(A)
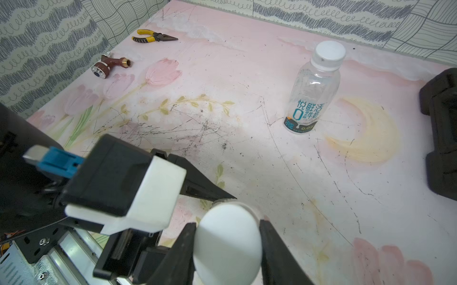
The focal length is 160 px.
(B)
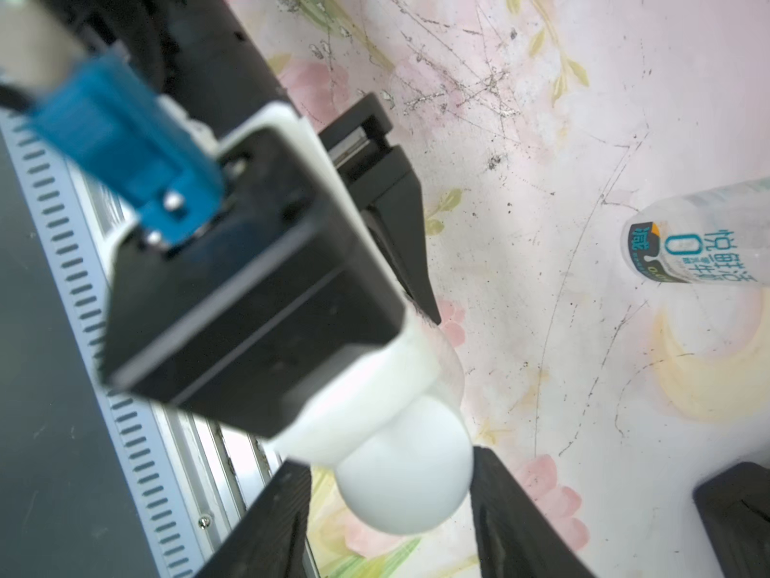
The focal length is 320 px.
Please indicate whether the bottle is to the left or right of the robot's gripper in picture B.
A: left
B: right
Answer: B
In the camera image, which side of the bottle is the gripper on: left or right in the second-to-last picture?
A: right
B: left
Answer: B
